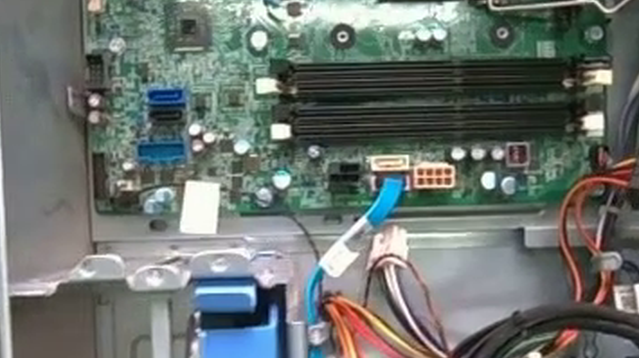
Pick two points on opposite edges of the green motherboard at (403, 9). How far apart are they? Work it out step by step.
Real size ≈ 23.8 cm
Endpoints: (83, 9), (596, 9)
Size in the image = 596 − 83 = 513 px
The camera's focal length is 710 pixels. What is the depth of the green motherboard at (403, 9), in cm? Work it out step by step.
Depth = focal length × real size ÷ size in the image = 710 × 23.8 ÷ 513 = 32.9 cm
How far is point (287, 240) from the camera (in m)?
0.341
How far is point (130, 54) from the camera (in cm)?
33.1
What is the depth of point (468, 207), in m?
0.346
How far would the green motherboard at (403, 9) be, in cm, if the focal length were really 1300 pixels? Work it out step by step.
Depth = focal length × real size ÷ size in the image = 1300 × 23.8 ÷ 513 = 60.3 cm
